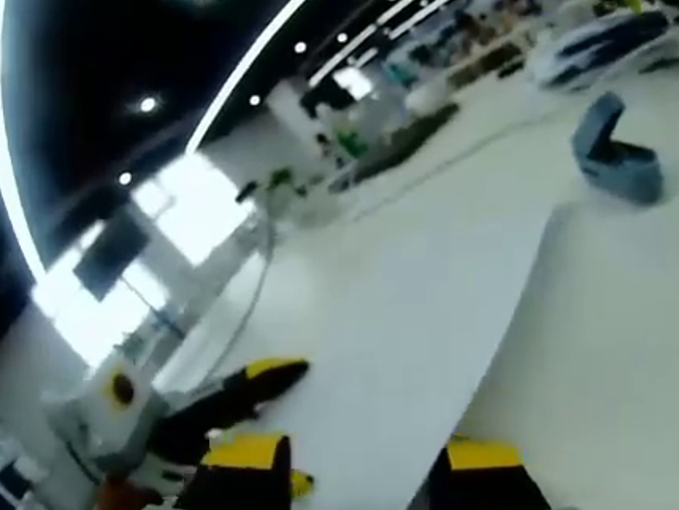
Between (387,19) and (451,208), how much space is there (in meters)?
5.734

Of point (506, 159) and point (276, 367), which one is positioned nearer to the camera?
point (276, 367)

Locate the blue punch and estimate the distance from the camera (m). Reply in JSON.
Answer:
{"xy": [617, 161], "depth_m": 0.130}

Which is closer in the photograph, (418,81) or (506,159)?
(506,159)

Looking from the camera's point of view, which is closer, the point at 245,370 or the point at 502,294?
the point at 502,294

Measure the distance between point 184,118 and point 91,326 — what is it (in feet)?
10.521

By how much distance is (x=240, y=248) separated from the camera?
484.1 cm

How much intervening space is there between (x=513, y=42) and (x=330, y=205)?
2.967 meters

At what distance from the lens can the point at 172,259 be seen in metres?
4.315

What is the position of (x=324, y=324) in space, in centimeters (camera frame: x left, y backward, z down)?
(1.4, -30.1, 6.3)

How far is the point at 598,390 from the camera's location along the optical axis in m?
0.085

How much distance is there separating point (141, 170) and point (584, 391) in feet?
18.296

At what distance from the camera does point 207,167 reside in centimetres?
505.9

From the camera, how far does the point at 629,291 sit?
10.1cm

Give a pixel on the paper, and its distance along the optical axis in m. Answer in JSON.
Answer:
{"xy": [384, 343], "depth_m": 0.210}

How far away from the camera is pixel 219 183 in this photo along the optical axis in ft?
16.666

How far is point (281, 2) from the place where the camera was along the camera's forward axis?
10.772ft

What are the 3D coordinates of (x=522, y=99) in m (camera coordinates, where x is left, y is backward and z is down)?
(-0.267, -0.410, -0.239)

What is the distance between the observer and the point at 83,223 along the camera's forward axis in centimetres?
372.3
